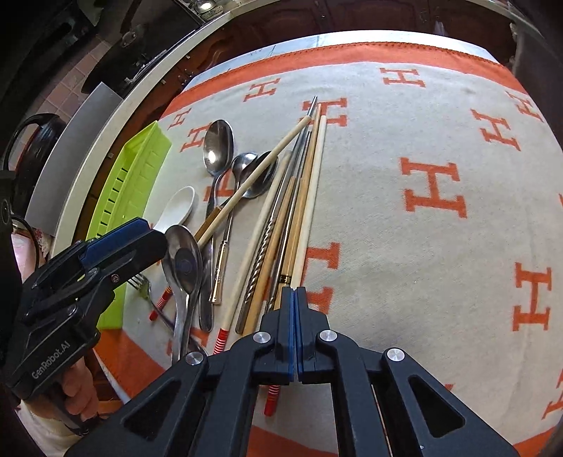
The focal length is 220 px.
is the spot at pixel column 313, row 176 more distant from the lens than the spot at pixel column 375, row 376
(yes/no) yes
I'm trying to figure out how much farther back the spot at pixel column 203, row 271 is than the spot at pixel column 321, row 377. Any idea? Give it in millimetres. A rough figure will do. 98 mm
Is the spot at pixel column 230, row 253 nearer to the camera than the spot at pixel column 429, row 184, or the other way round? the spot at pixel column 429, row 184
What is the Euclidean distance between the spot at pixel column 375, row 376 and the spot at pixel column 203, row 271? Give it in millimetres. A rough figure will do. 147 mm
Give the depth of the spot at pixel column 265, row 346 relative to the camera. Give it in millimetres. A rough figure will do. 75 mm
